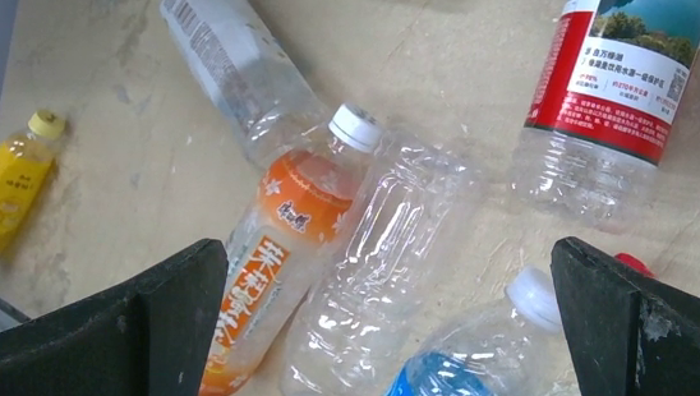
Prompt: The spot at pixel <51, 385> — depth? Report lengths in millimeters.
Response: Around 78 mm.

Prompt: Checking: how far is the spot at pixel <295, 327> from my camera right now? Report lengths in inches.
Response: Around 12.8 in.

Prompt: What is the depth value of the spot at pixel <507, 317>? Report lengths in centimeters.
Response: It's roughly 26.2 cm from the lens.

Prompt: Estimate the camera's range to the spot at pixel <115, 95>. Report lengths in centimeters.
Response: Estimated at 56.9 cm.

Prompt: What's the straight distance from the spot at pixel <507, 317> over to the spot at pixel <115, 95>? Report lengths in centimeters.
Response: Roughly 46.5 cm.

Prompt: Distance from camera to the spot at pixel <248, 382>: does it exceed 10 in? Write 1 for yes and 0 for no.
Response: 1

